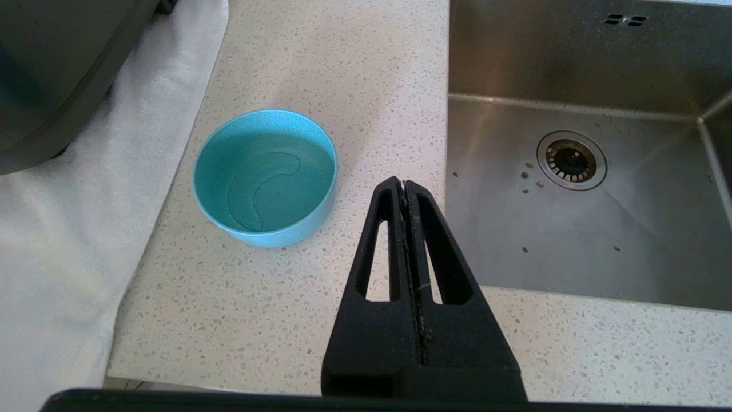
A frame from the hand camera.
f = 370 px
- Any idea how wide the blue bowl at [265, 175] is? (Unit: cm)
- 11.6 cm
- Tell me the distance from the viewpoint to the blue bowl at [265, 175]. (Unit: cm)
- 33.9 cm
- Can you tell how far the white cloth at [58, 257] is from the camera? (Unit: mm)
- 311 mm
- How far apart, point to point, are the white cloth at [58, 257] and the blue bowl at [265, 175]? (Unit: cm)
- 18.6 cm
